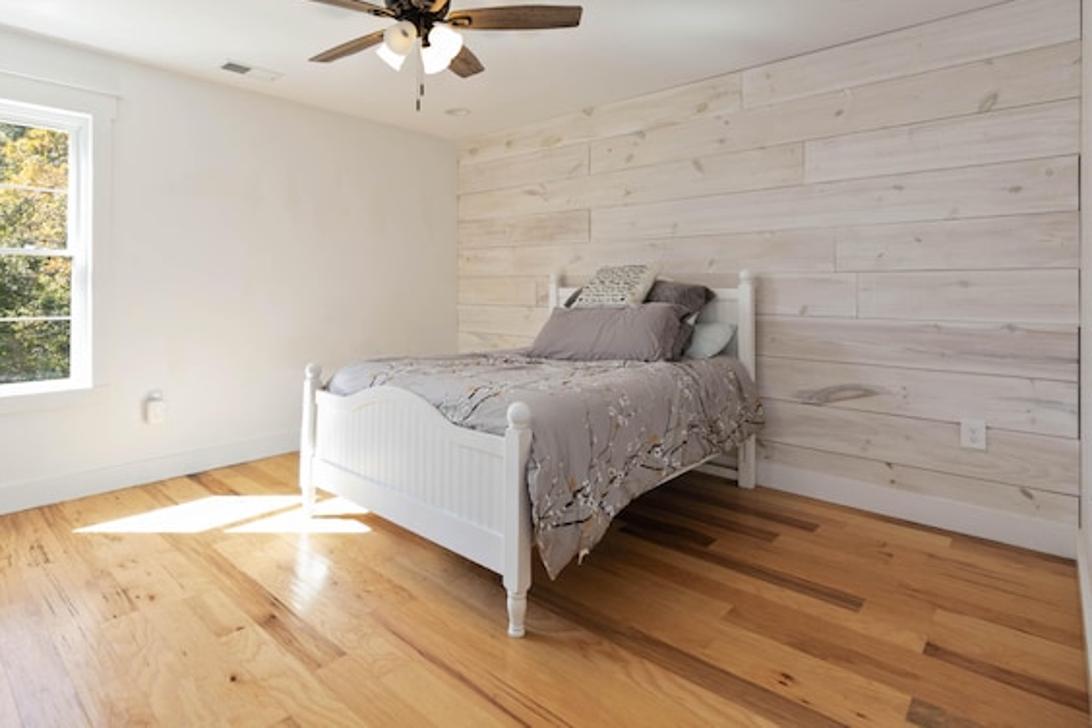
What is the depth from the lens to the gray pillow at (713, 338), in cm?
309.0
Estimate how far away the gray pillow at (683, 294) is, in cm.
320.5
